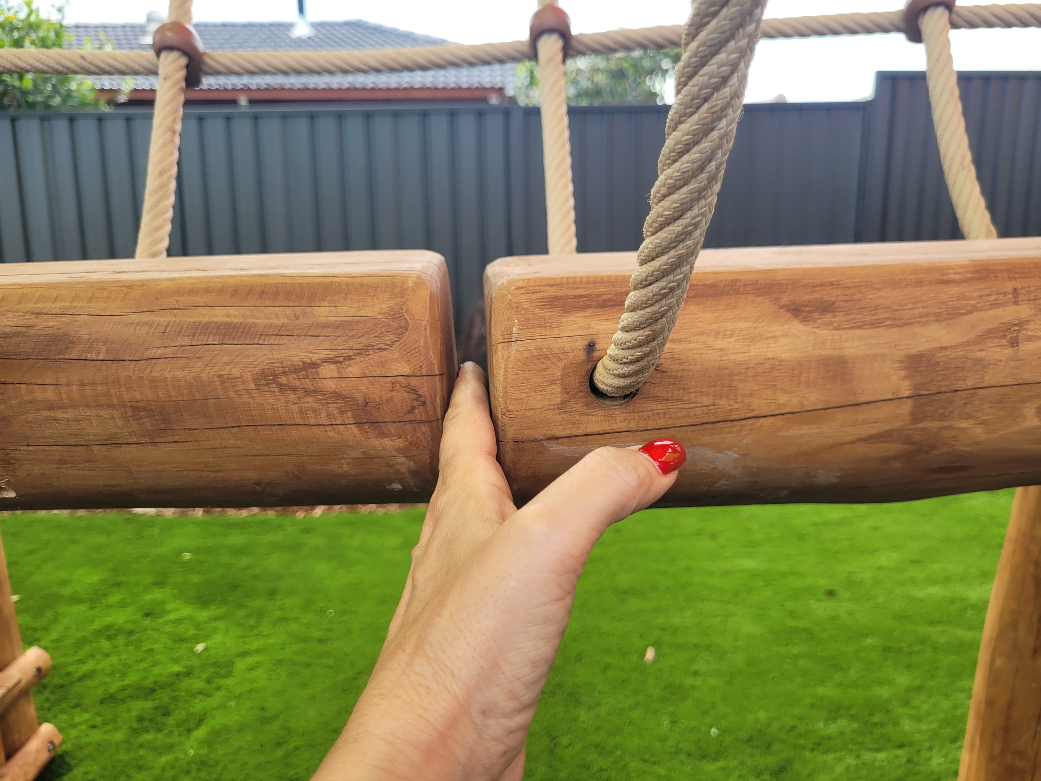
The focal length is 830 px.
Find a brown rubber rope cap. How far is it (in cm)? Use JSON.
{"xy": [181, 44], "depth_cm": 53.2}
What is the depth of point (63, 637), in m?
0.759
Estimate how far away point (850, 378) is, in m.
0.352
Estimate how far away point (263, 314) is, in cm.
35.6
